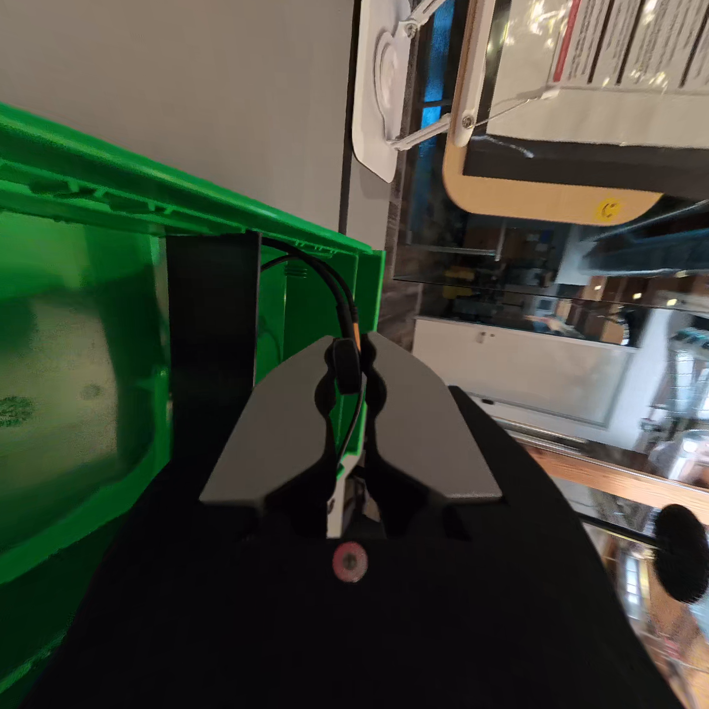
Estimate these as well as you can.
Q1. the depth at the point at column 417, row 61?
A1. 2.390 meters.

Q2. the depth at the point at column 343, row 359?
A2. 0.114 meters.

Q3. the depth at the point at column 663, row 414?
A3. 3.164 meters.

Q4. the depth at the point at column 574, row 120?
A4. 0.303 meters.

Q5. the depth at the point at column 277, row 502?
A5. 0.065 meters.

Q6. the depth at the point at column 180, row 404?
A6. 0.211 meters.

